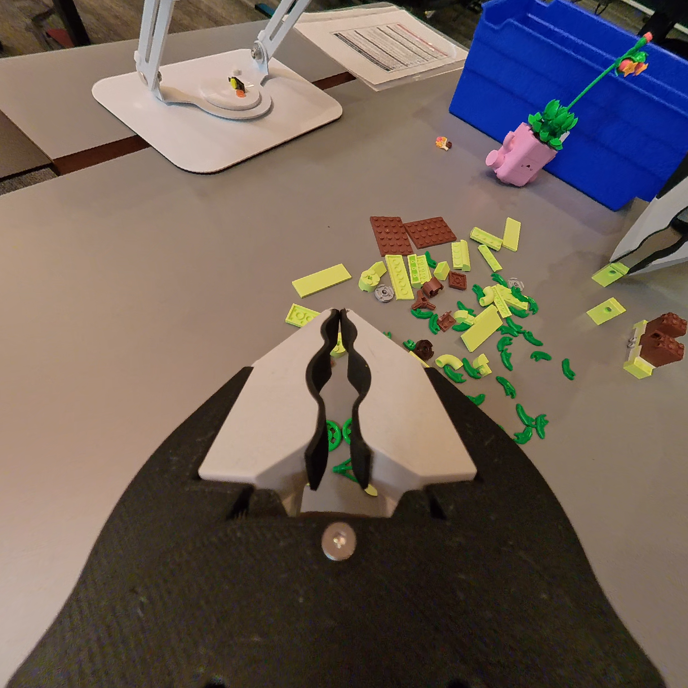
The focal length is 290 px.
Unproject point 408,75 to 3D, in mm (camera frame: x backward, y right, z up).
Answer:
(-438, 99, 408)

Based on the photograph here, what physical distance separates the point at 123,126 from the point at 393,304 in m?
0.306

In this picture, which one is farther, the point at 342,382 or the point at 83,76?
the point at 83,76

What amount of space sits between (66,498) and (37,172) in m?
0.263

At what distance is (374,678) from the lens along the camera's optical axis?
0.037m

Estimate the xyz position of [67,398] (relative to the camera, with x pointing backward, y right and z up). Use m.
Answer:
(-0.169, -0.160, -0.032)

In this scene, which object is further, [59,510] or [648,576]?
[648,576]

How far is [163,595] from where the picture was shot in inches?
1.73

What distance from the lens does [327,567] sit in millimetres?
47

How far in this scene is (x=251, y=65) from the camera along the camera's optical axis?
0.352 metres

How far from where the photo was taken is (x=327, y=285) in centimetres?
23.7

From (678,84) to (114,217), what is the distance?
71.0 centimetres

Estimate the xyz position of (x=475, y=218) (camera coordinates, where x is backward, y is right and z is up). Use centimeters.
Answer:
(-31.8, 14.5, 13.8)

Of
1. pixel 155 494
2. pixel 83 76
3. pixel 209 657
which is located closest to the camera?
pixel 209 657

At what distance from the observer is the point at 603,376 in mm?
254

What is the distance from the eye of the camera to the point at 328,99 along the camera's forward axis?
1.182ft

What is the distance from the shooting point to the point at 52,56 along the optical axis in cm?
29.9

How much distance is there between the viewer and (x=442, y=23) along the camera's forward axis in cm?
252.0

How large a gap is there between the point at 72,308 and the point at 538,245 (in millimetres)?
422

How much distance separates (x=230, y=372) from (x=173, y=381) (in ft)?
0.112

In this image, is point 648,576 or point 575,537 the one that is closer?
point 575,537

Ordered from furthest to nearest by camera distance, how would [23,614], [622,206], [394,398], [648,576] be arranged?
[622,206]
[648,576]
[23,614]
[394,398]

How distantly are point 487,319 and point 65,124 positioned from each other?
41.5 cm
